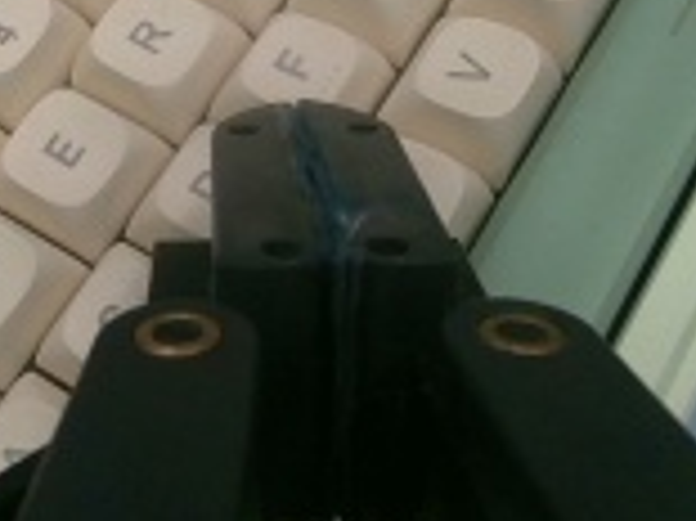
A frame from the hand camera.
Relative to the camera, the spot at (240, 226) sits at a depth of 9 cm.
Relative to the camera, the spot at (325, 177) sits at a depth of 9 cm.
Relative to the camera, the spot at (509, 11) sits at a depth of 12 cm.
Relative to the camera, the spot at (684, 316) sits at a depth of 11 cm.
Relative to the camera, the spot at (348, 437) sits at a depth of 9 cm.
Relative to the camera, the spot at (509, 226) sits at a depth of 11 cm.
